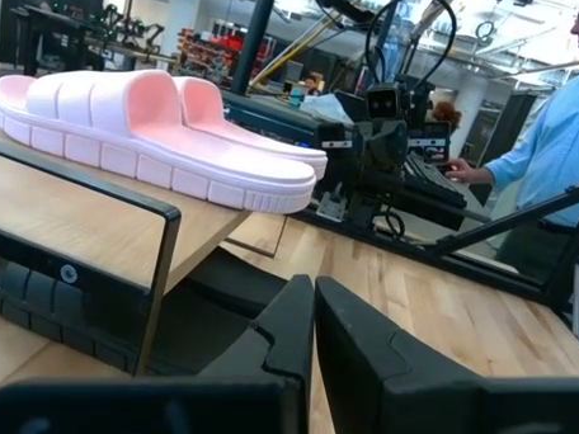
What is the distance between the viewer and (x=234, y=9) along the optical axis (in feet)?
10.57

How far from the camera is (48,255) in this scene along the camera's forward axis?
0.17 metres

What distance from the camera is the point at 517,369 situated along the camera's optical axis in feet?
1.34

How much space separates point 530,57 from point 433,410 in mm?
3896

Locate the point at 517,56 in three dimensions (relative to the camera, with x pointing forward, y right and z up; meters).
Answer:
(3.261, 1.781, 1.257)

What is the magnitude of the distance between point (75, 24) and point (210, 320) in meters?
3.33

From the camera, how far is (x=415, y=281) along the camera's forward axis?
526 mm

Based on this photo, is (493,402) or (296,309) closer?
(493,402)

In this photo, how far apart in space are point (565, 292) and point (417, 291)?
12.01 inches

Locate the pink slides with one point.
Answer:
(153, 121)

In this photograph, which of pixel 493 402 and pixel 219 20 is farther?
pixel 219 20

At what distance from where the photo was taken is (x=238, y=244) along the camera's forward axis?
48.0 cm

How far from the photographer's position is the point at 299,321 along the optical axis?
76 millimetres

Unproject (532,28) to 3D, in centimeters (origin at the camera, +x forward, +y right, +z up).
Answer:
(318.5, 185.5, 144.0)

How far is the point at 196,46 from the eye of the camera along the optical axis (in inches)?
119.62

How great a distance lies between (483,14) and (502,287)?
132.35 inches

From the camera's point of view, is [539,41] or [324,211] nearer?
[324,211]

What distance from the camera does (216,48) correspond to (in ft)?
9.87
